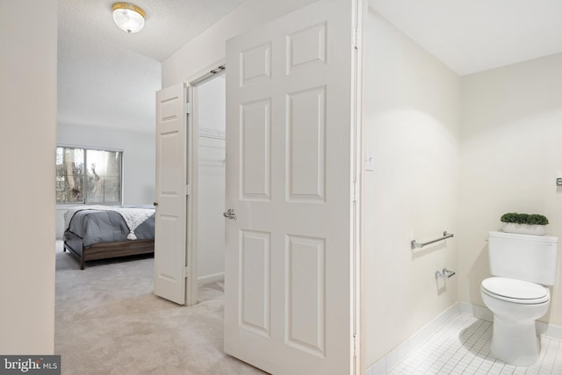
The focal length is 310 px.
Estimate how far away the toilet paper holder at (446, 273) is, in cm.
250.2
